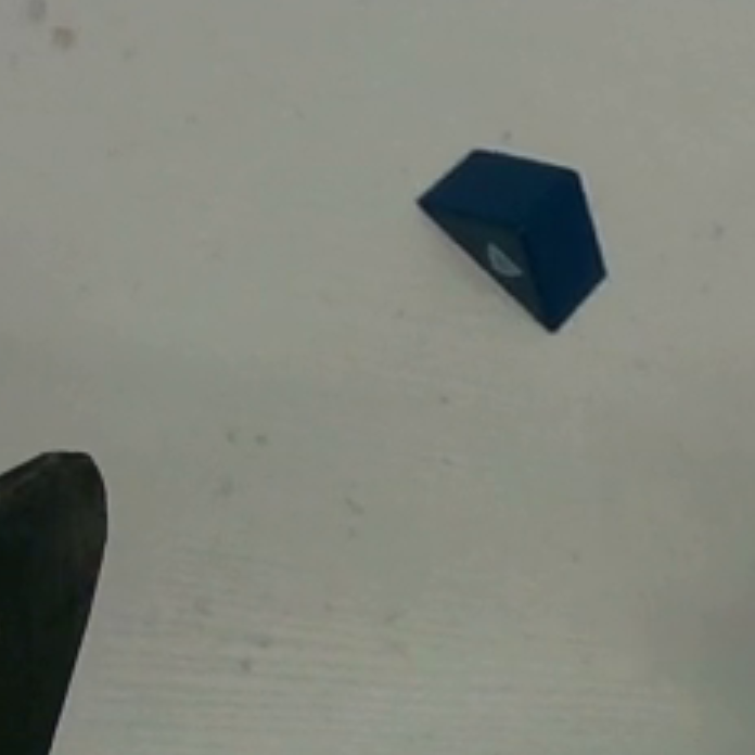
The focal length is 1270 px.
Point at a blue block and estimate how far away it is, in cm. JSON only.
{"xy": [515, 209], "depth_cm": 36.2}
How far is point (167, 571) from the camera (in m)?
0.315
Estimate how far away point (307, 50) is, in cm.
38.2
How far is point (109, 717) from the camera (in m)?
0.298
